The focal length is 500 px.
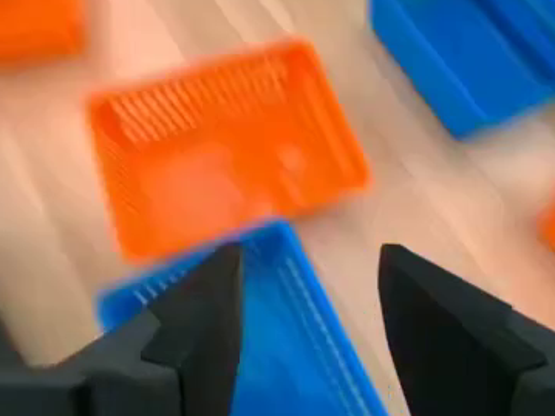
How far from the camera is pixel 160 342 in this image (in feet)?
0.211

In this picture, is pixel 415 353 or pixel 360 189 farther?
pixel 360 189

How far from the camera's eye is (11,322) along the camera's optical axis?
0.306 m

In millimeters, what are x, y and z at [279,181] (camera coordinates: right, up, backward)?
(1, 19, -352)

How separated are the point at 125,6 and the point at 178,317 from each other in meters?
0.382

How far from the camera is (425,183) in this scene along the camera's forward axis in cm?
36.0

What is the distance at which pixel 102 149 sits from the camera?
0.323m

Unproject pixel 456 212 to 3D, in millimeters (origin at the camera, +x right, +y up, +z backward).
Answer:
(125, -3, -354)

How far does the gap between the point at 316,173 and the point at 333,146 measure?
2.3 cm

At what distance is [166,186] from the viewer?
344 mm

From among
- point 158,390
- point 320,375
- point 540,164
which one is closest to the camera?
point 158,390

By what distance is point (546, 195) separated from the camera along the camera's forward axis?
36.3 cm

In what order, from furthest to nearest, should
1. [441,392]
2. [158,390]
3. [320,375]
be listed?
1. [320,375]
2. [441,392]
3. [158,390]

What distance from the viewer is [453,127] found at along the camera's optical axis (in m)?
0.366

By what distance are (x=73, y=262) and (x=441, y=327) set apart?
0.290m

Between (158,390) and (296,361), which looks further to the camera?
(296,361)

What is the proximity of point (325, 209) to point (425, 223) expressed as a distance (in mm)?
70

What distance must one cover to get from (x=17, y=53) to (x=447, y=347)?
1.254 feet

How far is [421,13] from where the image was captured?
405mm

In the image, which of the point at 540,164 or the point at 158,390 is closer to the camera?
the point at 158,390

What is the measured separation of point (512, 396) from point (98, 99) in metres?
0.306

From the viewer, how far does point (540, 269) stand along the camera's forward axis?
344mm

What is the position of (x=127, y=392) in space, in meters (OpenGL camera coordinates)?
(-0.014, -0.017, -0.046)
